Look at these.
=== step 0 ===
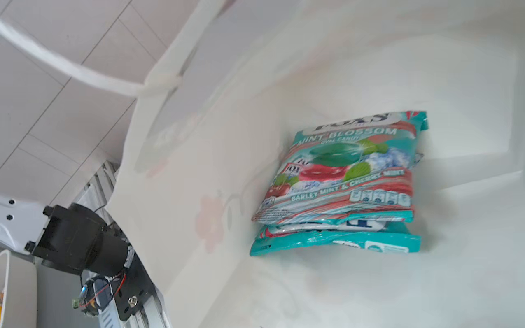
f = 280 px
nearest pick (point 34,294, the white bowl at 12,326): the white bowl at 12,326
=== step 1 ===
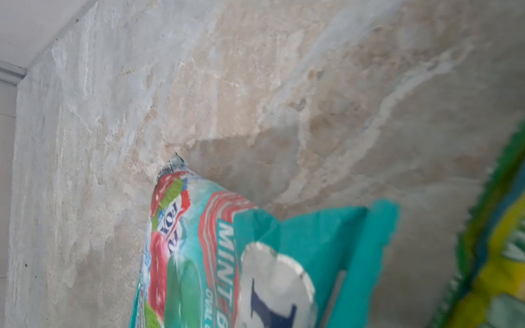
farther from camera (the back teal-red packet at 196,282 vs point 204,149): point 204,149
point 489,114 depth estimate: 11 centimeters
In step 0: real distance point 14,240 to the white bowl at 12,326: 26 centimeters
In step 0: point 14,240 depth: 30 centimeters
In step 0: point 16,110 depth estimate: 54 centimeters
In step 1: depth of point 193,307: 12 centimeters
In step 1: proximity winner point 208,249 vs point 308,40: point 208,249
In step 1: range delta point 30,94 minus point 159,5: 21 centimeters
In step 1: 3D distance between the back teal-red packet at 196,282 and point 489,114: 12 centimeters
